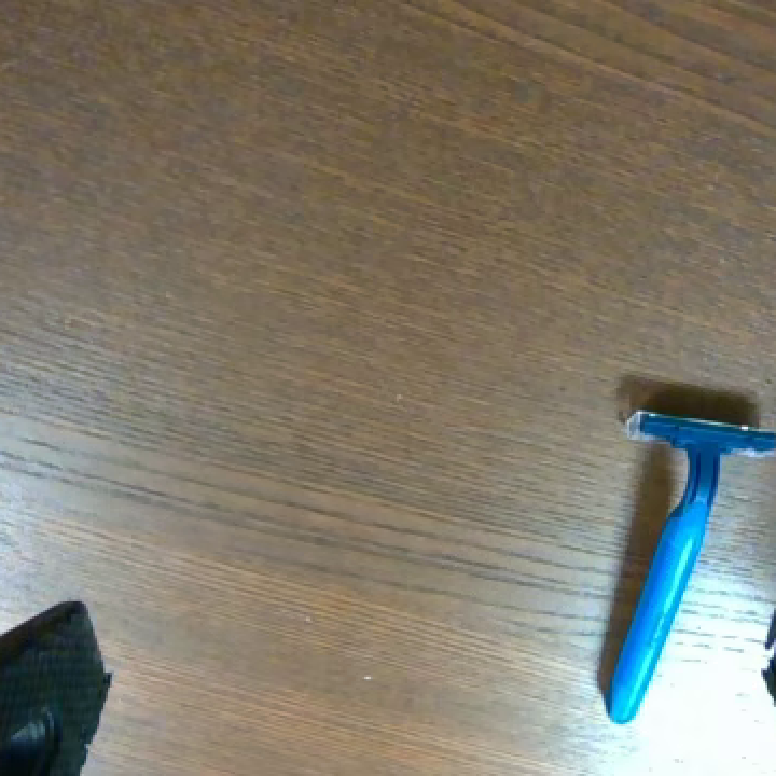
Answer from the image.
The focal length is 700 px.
[request] Distance between end-effector fingertips and the blue razor? A rough figure will do. Reply in plain English.
[reply] The blue razor lies roughly 14 cm from the fingertips.
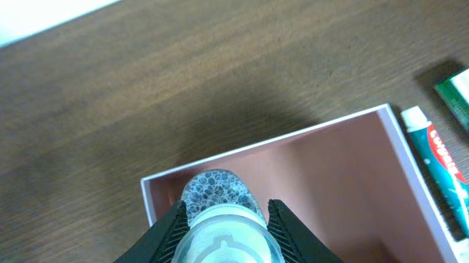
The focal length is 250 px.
[request] Distance between end-effector fingertips and the toothpaste tube at x=452, y=183? A rough figure will do. Reply in plain English.
[reply] The toothpaste tube at x=452, y=183 lies roughly 27 cm from the fingertips.
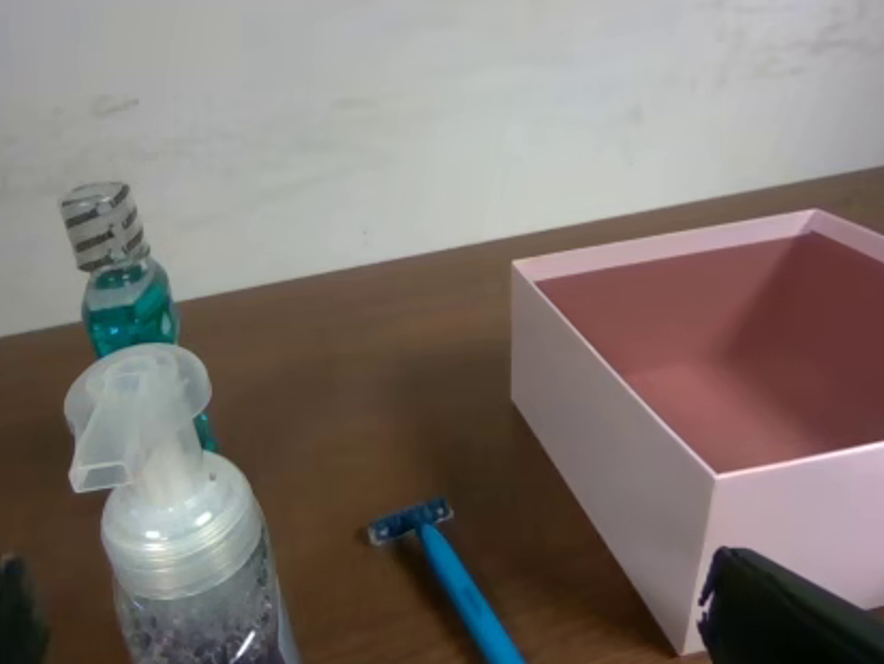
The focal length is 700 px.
[request] Distance between end-effector fingertips and the green mouthwash bottle? A rough figure will do. Reply in plain English.
[reply] The green mouthwash bottle lies roughly 24 cm from the fingertips.
